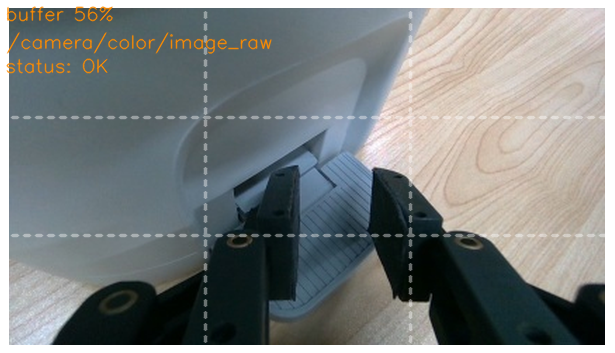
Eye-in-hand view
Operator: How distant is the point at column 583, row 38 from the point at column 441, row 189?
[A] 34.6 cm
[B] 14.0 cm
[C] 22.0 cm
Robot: [C] 22.0 cm
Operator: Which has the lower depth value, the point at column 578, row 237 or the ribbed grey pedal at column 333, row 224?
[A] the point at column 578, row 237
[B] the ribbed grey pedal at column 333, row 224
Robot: [B] the ribbed grey pedal at column 333, row 224
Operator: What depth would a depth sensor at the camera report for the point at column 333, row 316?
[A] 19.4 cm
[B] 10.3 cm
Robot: [B] 10.3 cm
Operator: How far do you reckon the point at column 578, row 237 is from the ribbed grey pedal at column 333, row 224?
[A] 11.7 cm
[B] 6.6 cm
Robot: [A] 11.7 cm
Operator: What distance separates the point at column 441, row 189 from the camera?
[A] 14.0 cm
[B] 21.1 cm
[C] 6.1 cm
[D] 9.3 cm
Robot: [A] 14.0 cm
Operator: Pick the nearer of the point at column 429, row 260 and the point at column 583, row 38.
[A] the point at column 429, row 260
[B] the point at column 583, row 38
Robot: [A] the point at column 429, row 260
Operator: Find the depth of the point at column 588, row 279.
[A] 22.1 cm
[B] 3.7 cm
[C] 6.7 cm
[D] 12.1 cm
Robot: [D] 12.1 cm
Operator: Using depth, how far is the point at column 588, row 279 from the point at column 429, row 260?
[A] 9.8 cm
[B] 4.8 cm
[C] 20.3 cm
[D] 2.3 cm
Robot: [A] 9.8 cm
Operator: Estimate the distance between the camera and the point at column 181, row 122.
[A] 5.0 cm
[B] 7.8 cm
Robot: [A] 5.0 cm
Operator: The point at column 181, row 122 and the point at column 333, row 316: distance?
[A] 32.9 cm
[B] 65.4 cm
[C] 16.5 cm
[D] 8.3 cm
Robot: [D] 8.3 cm
